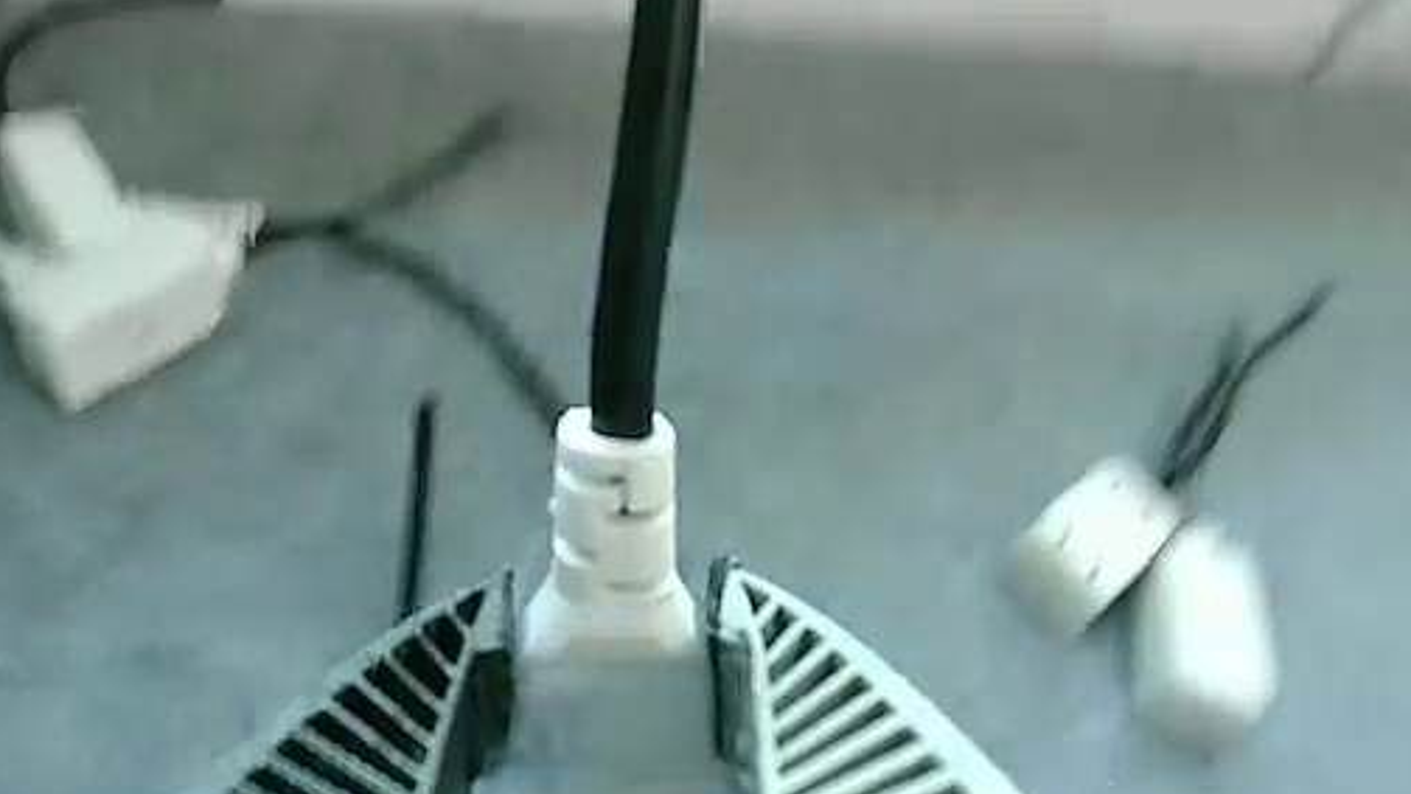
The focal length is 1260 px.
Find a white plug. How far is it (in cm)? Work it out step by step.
Pixel: (1204, 643)
Endpoints: (1206, 523), (1206, 747)
Size in the image = 747 - 523 = 224 px
Real size ≈ 6.7 cm
Distance from the camera = focal length · real size / size in the image = 1260 · 6.7 / 224 = 37.7 cm
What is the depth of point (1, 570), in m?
0.290
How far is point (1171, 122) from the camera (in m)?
0.550
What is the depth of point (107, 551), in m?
0.300
